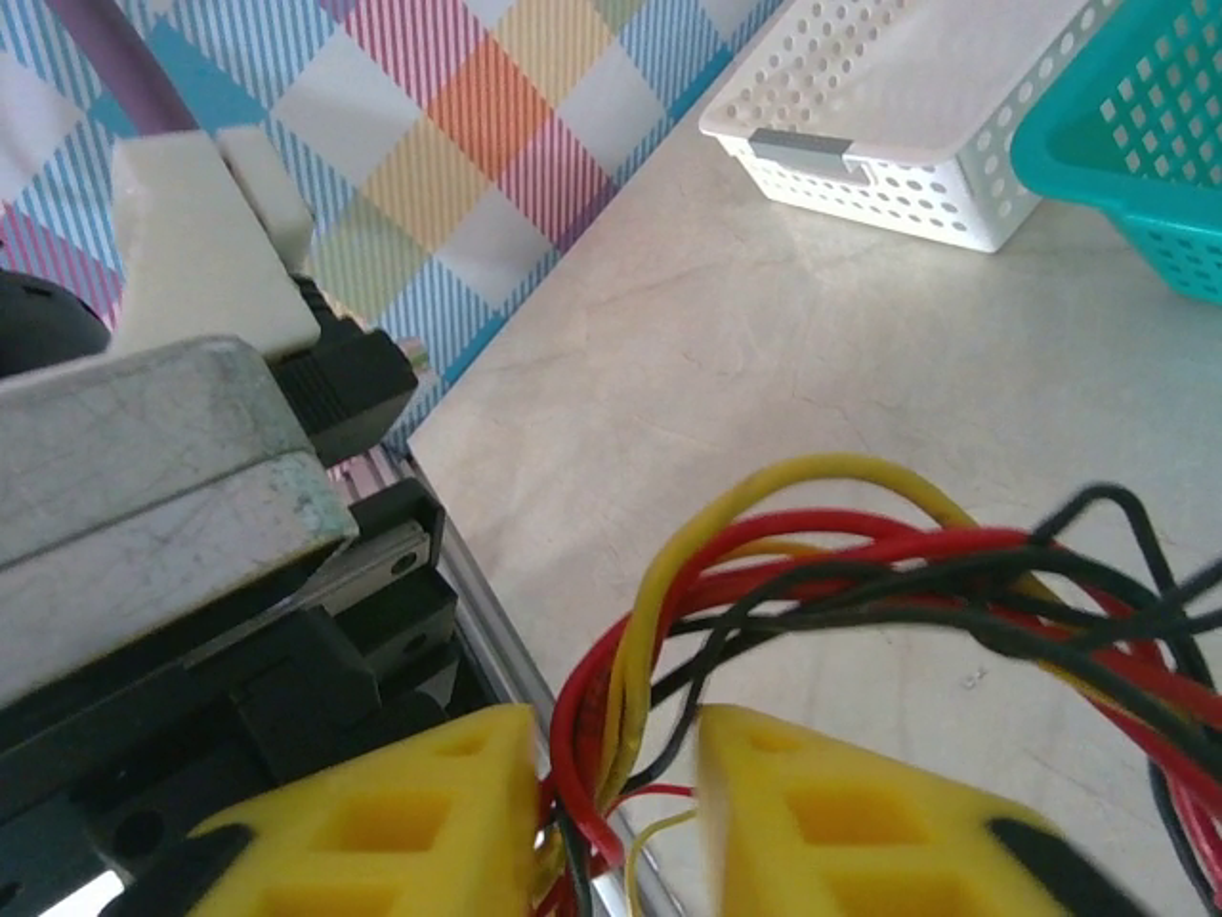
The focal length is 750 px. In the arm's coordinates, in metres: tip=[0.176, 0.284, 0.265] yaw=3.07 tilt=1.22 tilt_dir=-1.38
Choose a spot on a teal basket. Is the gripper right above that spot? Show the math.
Teal basket: at (1121, 138)
Spot straight below the gripper: (614, 744)
Gap right in the image ≈ 0.136 m
Gap up in the image ≈ 0.261 m
Image right, in the arm's axes = (cos(yaw), sin(yaw)) = (cos(3.07), sin(3.07)) = (-0.997, 0.072)
Image up, in the arm's axes = (-sin(yaw), cos(yaw)) = (-0.072, -0.997)
Move = gap right × image right + gap up × image up = 0.136 × (-0.997, 0.072) + 0.261 × (-0.072, -0.997) = (-0.154, -0.250) m
Goal = tip + move = (0.176, 0.284) + (-0.154, -0.250) = (0.022, 0.034) m
Distance to move = √((-0.154)² + (-0.250)²) = 0.294 m
Lined up (within 0.02 m)? 0.294 ≥ 0.02, so no
